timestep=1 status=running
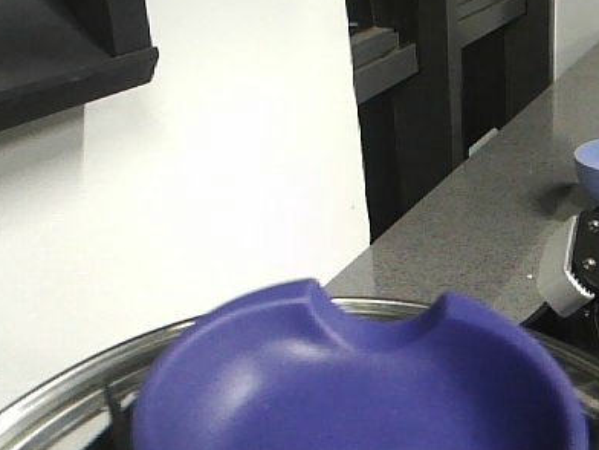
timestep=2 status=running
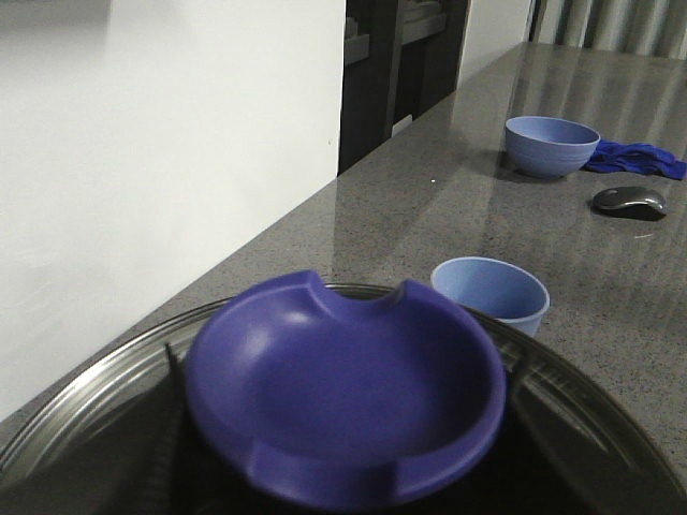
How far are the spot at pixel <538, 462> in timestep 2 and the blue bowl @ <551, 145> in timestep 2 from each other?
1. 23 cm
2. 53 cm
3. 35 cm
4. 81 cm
4.

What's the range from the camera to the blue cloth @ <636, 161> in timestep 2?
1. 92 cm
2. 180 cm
1.

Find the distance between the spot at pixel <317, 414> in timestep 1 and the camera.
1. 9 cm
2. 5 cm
1.

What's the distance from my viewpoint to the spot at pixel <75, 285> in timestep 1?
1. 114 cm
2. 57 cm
2.

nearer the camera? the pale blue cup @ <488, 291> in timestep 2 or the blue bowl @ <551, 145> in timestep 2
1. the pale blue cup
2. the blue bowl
1.

